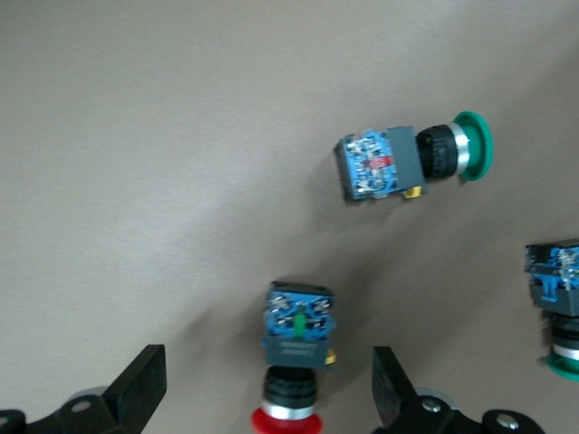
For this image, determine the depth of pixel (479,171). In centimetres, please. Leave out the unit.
18.8
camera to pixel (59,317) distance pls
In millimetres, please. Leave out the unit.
195
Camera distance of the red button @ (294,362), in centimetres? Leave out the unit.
17.7
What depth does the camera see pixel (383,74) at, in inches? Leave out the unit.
8.3
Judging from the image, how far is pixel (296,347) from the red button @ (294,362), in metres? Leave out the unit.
0.007
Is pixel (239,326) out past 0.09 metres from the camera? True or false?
true
